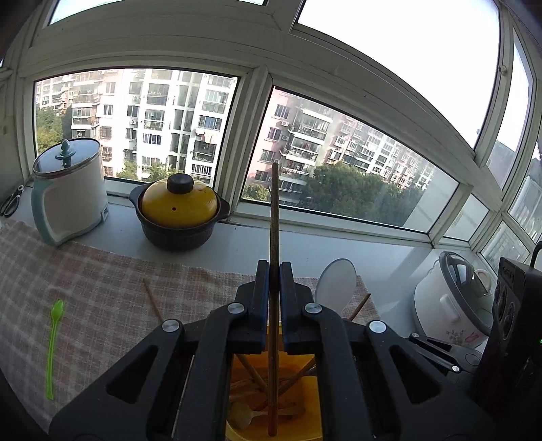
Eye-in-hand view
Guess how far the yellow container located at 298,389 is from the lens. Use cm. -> Approx. 21.3 cm.
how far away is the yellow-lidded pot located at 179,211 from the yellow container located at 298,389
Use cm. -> Approx. 32.7 cm.
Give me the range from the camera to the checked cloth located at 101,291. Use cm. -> Approx. 23.2 cm.
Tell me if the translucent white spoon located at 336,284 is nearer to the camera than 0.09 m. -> Nope.
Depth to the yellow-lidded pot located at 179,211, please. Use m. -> Approx. 0.317 m.
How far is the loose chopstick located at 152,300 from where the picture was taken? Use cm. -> Approx. 26.0 cm.
